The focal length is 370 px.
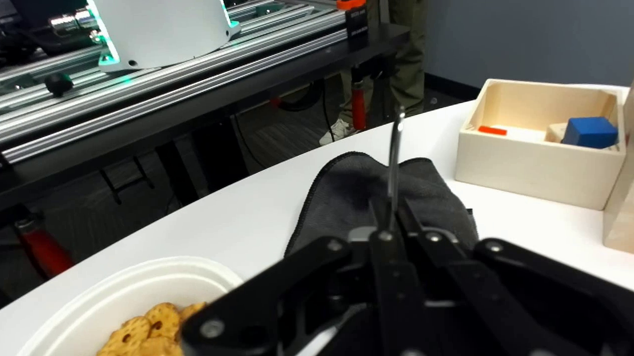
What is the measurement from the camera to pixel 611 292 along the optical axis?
0.320 ft

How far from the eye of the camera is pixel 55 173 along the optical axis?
34.2 centimetres

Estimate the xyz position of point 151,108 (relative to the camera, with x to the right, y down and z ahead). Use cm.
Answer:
(-18.7, -7.9, 41.7)

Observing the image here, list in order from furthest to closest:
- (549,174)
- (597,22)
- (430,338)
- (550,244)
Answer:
(597,22)
(549,174)
(550,244)
(430,338)

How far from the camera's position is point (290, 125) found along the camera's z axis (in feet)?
7.254

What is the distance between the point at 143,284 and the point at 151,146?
16.2 centimetres

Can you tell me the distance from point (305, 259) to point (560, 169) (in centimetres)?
31.3

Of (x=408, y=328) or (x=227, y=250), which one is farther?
(x=227, y=250)

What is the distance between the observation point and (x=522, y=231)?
32.7 cm

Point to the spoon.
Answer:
(395, 158)

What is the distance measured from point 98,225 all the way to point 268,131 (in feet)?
3.302

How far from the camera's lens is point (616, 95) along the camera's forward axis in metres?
0.372

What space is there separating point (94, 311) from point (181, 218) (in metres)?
0.159

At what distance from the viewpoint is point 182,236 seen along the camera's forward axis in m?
0.386

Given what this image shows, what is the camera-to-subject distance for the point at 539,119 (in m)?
0.434

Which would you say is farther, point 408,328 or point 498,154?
point 498,154

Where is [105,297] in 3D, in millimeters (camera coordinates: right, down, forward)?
(-152, 87, 264)

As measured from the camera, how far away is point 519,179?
35.5 centimetres
